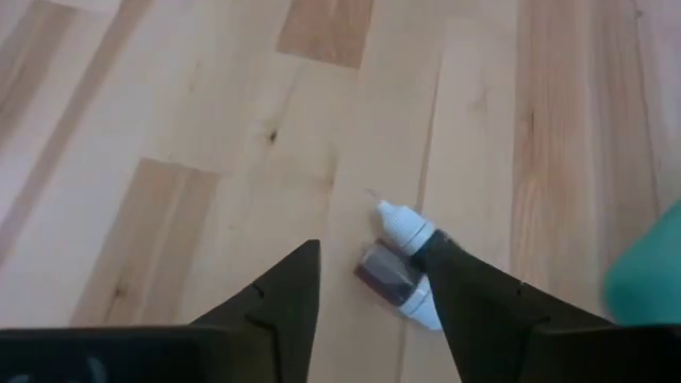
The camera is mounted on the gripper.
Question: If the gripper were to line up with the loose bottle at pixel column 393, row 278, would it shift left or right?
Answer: right

